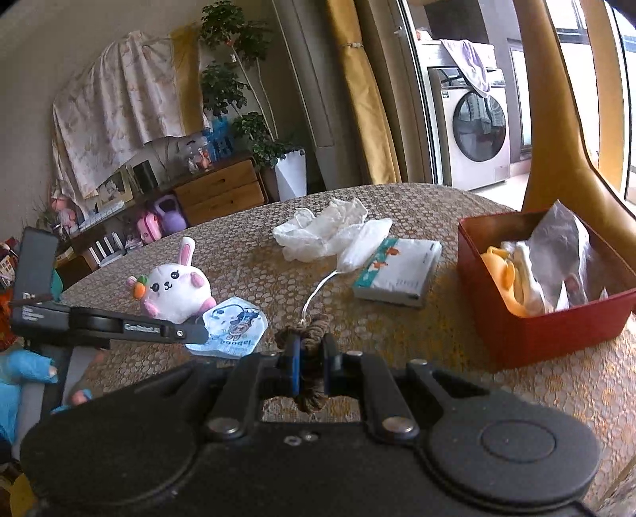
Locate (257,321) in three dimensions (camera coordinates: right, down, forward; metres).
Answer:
(-0.069, 0.061, 0.358)

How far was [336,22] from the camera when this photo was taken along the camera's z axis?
1.118 metres

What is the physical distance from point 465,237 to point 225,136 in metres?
1.847

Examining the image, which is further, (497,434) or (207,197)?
(207,197)

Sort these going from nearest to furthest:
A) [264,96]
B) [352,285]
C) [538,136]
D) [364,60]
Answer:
1. [352,285]
2. [538,136]
3. [364,60]
4. [264,96]

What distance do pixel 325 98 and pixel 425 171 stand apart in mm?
704

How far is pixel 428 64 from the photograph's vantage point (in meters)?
1.262

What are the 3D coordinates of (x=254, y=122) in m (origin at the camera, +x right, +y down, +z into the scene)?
(-0.370, -0.927, 1.640)

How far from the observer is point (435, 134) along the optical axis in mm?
1461

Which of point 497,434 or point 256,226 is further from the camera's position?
point 256,226

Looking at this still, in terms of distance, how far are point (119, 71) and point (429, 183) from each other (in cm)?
211.9

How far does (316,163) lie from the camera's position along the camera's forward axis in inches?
73.20

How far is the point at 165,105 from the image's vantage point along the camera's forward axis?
1.496 metres

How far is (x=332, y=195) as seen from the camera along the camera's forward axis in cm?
68.5

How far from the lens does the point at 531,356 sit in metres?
0.210

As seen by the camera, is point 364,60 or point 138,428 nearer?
point 138,428

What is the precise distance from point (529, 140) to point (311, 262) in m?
2.375

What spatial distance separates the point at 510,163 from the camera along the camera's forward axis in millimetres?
1739

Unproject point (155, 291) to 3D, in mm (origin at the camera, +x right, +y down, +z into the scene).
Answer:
(-214, 26, 357)

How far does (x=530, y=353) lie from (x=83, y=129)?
238.6 cm

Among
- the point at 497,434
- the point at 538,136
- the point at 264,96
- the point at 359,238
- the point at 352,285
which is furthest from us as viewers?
the point at 264,96

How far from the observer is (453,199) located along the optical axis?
20.79 inches

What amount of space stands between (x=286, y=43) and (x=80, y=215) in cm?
185.6
